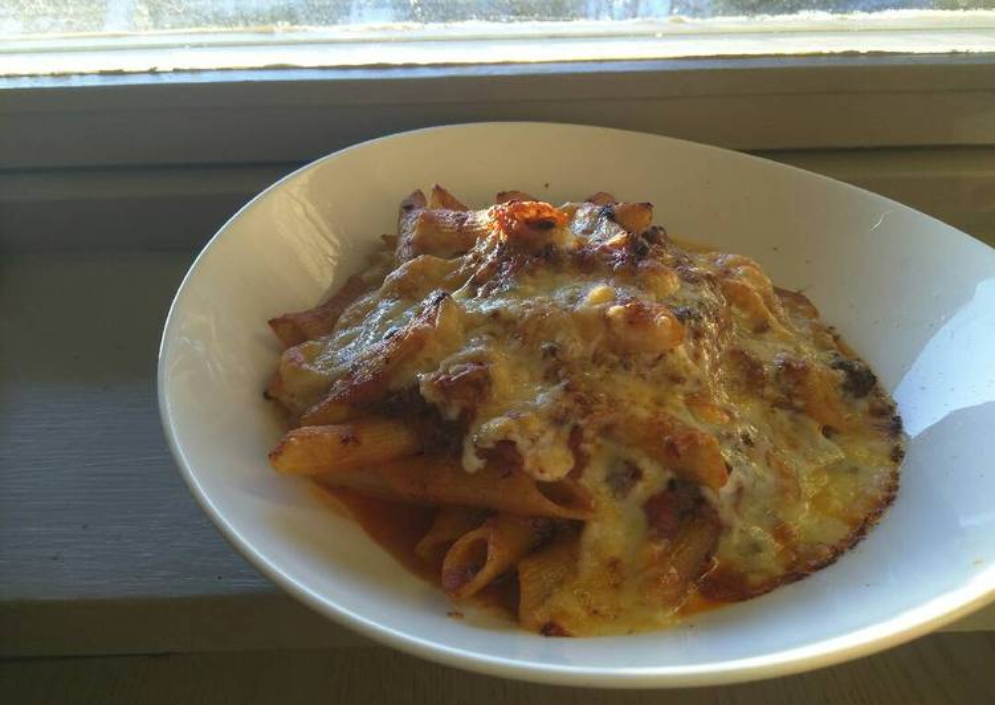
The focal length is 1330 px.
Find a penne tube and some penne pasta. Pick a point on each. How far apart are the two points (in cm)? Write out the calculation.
Penne tube: pixel (465, 488), depth ≈ 25.5 cm
Penne pasta: pixel (583, 412), depth ≈ 25.0 cm
Offset in the image plane ≈ 2.7 cm
Depth offset = 25.5 − 25.0 = 0.5 cm
Total distance = √(offset in the image plane² + depth offset²) = √(2.7² + 0.5²) = 2.7 cm
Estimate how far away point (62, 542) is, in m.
0.287
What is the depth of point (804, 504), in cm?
26.2
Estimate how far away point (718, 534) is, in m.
0.254
